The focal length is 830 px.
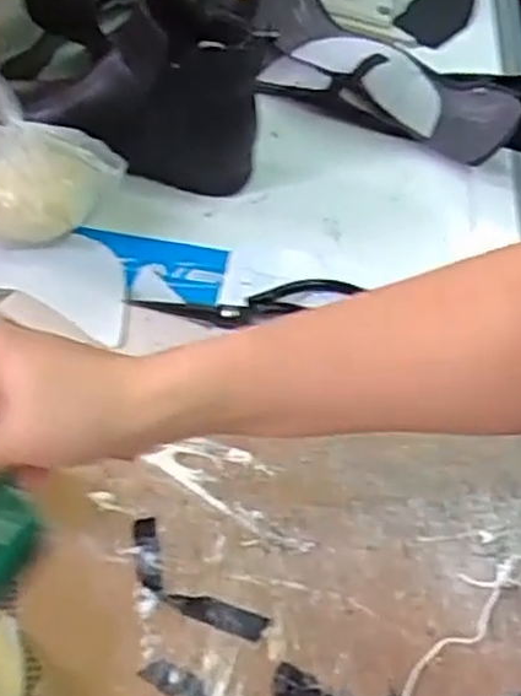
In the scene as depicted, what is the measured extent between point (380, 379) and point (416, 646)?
18.1 cm

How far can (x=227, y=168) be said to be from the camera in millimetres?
680

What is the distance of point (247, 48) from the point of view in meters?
0.607

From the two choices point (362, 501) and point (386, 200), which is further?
point (386, 200)

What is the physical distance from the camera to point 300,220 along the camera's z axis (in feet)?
2.243

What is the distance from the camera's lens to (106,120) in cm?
64.2

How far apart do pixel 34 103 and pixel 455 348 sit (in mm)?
483

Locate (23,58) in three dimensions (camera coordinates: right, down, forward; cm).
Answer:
(-23.1, -28.2, 78.2)

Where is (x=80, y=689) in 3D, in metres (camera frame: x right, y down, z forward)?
(-0.089, 0.167, 0.420)

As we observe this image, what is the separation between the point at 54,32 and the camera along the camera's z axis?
2.496 ft

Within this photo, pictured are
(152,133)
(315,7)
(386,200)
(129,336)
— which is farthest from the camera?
(315,7)

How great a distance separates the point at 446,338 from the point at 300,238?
356 mm

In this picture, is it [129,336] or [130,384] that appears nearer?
[130,384]

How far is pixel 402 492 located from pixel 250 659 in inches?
5.30

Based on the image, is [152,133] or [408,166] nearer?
[152,133]

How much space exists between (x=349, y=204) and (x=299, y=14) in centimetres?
24.7

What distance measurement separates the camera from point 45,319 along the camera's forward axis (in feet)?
1.891

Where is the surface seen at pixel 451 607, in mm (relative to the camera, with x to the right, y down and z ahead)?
(102, 138, 462)

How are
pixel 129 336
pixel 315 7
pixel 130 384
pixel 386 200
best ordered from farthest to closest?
1. pixel 315 7
2. pixel 386 200
3. pixel 129 336
4. pixel 130 384

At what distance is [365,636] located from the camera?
44.9 cm

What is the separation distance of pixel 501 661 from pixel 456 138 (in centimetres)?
46.3

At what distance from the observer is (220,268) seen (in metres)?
0.646

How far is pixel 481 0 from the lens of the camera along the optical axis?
961mm
